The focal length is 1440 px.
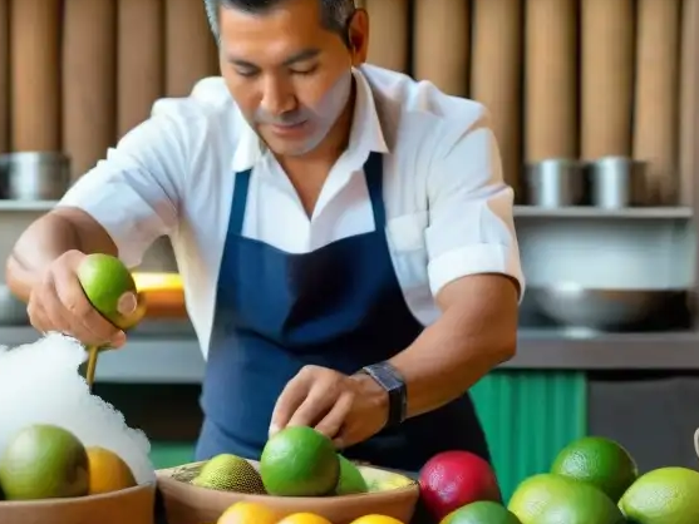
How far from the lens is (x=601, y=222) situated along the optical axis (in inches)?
178

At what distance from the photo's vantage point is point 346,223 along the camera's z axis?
2595 mm

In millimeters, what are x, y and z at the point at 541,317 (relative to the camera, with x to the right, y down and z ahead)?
(598, 174, 4490)

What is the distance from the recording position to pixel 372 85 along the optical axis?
104 inches

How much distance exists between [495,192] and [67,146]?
7.55 feet

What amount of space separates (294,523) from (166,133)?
1330mm

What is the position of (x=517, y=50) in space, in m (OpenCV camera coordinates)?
(0.52, -0.65, 4.45)

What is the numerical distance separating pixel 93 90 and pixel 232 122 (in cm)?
197

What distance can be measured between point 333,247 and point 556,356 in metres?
1.65

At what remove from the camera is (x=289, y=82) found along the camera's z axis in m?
2.21

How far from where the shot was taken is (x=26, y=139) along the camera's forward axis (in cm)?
451

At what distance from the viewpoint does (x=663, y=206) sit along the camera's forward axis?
4.42 metres

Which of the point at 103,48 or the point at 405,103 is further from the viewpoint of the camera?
the point at 103,48

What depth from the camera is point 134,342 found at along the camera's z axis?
13.5 ft

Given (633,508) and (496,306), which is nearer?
(633,508)

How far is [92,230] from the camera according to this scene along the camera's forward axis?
2.47m

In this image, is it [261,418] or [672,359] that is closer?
[261,418]

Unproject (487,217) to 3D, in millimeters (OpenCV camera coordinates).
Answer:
(234, -75, 2441)

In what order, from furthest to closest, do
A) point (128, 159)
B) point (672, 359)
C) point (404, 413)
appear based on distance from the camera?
1. point (672, 359)
2. point (128, 159)
3. point (404, 413)

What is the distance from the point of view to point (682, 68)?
4.46 metres

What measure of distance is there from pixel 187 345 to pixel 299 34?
2069 mm

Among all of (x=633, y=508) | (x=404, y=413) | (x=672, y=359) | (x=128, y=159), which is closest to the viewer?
(x=633, y=508)

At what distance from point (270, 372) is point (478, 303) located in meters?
0.47
